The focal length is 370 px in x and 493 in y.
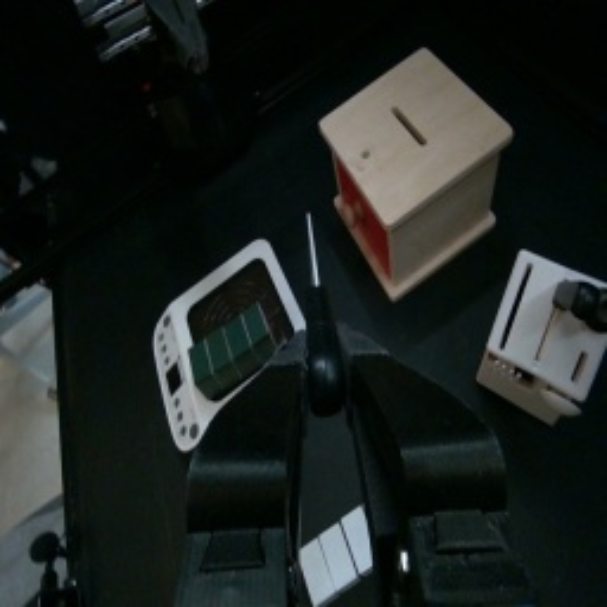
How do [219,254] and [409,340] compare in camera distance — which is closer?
[409,340]

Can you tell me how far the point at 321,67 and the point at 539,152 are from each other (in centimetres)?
38.2

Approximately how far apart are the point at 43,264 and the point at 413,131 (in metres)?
0.64

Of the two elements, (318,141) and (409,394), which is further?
(318,141)

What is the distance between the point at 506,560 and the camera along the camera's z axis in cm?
6.6

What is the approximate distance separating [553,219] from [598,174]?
0.238 feet

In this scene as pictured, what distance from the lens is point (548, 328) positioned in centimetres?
27.7

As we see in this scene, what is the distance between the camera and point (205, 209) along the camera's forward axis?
616 millimetres

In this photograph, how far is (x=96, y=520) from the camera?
435mm

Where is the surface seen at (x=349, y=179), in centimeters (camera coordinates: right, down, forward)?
(5.2, -10.5, 41.5)

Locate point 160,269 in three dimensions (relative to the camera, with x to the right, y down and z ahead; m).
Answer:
(-0.226, -0.042, 0.587)

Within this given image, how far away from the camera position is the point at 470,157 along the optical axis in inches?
14.30

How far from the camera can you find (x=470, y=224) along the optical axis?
0.44 meters

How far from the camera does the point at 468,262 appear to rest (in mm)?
443

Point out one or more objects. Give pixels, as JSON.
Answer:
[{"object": "blade", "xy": [314, 257]}]

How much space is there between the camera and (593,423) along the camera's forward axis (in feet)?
1.09

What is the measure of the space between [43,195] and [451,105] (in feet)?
2.48

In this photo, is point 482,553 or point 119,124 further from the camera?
point 119,124
